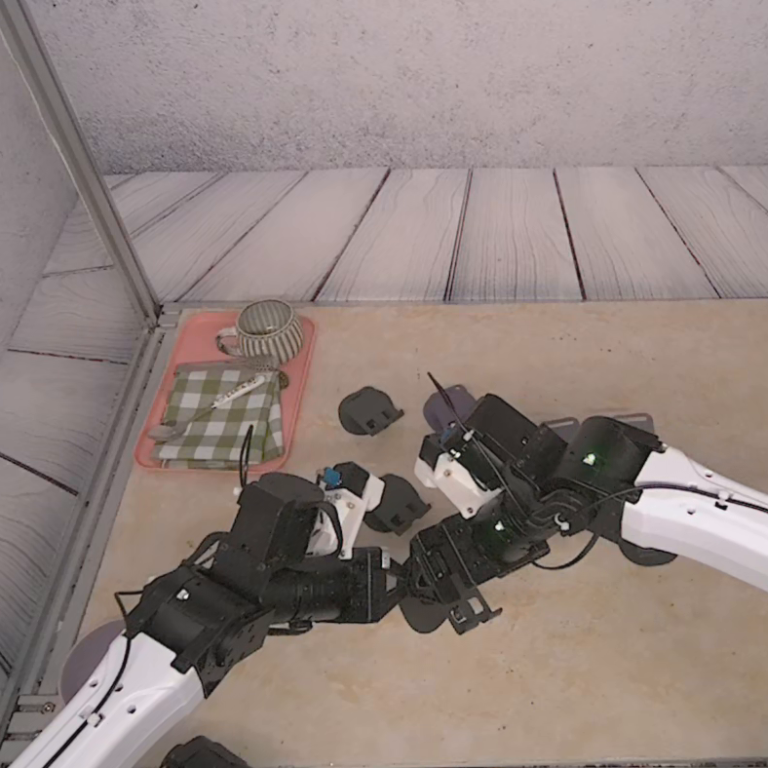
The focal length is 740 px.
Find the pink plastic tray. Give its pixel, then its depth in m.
(195, 340), 1.204 m
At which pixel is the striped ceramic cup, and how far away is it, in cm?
(273, 331), 110.3 cm
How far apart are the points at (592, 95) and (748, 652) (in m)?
0.731
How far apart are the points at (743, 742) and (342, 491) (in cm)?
52.8
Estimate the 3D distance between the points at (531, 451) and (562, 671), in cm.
39.9
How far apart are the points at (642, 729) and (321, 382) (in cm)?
64.7
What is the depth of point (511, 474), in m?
0.571
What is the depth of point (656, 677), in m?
0.848
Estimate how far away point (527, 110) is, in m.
1.019
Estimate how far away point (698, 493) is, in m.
0.499
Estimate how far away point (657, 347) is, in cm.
118.2
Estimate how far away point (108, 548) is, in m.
0.951
